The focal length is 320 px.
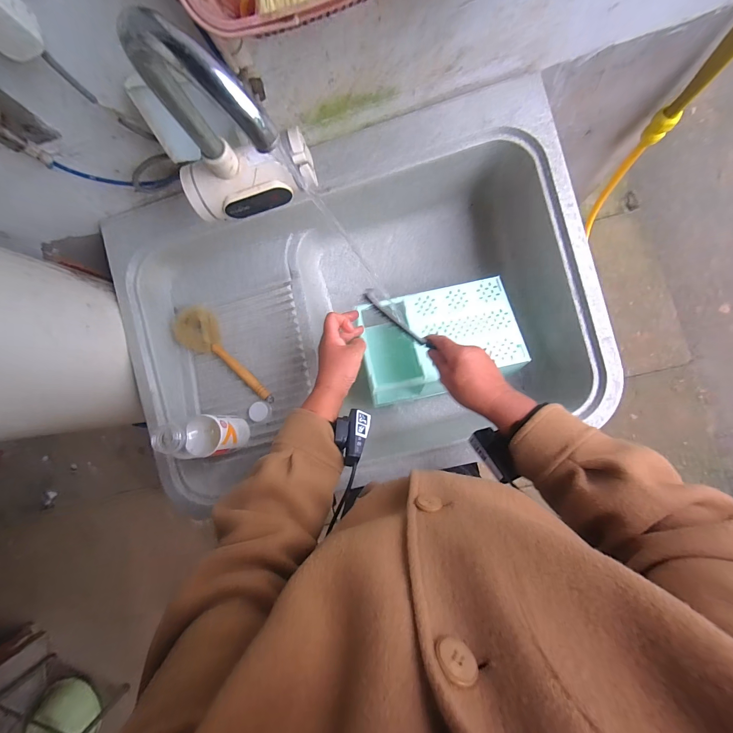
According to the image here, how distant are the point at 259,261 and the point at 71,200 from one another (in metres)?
0.339

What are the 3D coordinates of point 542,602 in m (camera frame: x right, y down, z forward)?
(0.098, 0.131, 0.180)

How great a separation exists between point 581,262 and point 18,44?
2.327 ft

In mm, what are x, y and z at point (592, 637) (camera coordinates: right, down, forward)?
(114, 136, 164)

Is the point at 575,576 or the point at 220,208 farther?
the point at 220,208

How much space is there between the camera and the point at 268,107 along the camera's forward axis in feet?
1.544

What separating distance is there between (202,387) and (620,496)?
2.157 feet

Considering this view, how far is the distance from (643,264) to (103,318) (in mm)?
1739

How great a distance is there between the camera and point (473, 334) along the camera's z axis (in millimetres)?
587

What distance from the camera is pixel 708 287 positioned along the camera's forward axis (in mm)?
1433

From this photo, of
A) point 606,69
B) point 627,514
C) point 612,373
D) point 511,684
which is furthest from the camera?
point 606,69

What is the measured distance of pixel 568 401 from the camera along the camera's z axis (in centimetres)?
56.1

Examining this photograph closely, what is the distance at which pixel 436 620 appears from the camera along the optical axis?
0.187m

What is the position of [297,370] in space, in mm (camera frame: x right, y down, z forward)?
(-132, 7, 618)

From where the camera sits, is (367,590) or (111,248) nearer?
(367,590)

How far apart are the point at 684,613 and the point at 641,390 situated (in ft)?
5.042

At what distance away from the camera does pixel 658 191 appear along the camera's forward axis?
1376mm

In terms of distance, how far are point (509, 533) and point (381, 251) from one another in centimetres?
63.0

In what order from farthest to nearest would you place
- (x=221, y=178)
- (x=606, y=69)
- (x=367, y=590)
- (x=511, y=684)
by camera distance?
(x=606, y=69)
(x=221, y=178)
(x=367, y=590)
(x=511, y=684)

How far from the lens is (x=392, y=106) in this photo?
1.737 ft

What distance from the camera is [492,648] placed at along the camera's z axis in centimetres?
16.9

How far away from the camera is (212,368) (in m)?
0.630
